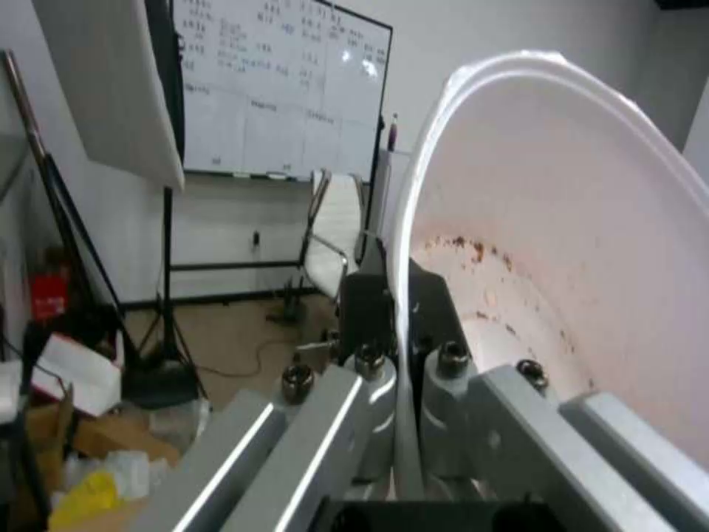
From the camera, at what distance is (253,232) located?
2.898m

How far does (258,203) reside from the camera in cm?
284.9

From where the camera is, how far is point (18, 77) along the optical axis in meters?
1.841

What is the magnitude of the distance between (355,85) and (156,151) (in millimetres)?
1854

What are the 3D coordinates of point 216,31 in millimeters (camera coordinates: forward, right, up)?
(2204, -850, 1091)

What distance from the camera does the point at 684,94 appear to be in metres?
4.036

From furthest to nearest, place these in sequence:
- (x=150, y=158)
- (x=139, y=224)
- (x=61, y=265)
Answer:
(x=139, y=224), (x=61, y=265), (x=150, y=158)

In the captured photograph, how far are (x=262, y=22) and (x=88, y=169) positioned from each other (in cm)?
127.8

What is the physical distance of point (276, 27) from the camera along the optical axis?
7.838 feet

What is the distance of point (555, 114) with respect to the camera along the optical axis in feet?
0.684

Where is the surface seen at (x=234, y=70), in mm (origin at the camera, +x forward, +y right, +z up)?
(2330, -780, 960)

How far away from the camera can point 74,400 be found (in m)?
1.391

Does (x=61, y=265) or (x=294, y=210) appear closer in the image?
(x=61, y=265)

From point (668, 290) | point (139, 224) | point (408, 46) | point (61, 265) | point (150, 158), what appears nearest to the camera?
point (668, 290)

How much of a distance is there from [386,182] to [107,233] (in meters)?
2.144

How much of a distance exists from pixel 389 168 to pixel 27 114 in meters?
2.430

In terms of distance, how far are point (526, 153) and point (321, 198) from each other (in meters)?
2.149

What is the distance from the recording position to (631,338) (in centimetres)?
22.8

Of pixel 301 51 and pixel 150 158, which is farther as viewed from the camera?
pixel 301 51

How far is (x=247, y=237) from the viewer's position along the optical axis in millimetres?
2879

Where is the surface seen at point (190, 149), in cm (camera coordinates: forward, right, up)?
(230.8, -105.5, 56.8)

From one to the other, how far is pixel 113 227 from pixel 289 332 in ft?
4.205
